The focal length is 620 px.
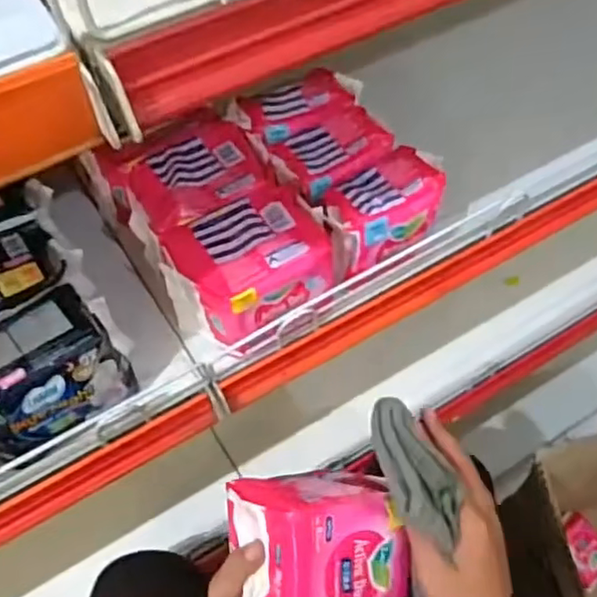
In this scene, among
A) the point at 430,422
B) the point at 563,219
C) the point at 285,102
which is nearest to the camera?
the point at 430,422

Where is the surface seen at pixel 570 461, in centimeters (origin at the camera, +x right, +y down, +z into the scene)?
(33.6, 20.2, 72.8)

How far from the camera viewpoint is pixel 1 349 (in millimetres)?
447

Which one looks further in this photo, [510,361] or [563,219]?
[510,361]

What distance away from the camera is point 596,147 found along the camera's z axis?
0.632 m

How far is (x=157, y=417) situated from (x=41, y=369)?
107 millimetres

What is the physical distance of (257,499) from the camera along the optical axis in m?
0.387

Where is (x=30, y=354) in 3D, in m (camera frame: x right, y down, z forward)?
(-0.183, 0.041, 0.438)

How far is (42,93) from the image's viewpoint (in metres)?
0.283

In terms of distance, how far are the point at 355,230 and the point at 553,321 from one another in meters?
0.420

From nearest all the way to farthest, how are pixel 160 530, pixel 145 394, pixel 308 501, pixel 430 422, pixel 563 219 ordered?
pixel 308 501 < pixel 430 422 < pixel 145 394 < pixel 563 219 < pixel 160 530

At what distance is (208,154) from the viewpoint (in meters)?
0.556

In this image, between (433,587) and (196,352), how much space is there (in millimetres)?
279

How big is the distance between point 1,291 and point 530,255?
696mm

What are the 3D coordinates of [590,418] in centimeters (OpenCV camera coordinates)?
(58.4, 24.3, 119.0)

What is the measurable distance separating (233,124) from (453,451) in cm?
34.0

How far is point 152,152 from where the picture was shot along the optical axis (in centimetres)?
55.2

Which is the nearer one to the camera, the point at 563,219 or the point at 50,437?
the point at 50,437

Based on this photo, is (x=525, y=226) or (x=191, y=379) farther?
(x=525, y=226)

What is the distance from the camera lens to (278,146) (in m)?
0.565

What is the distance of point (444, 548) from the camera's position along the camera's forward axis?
1.266 ft

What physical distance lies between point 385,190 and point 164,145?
19.0cm

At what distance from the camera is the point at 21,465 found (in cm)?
47.2
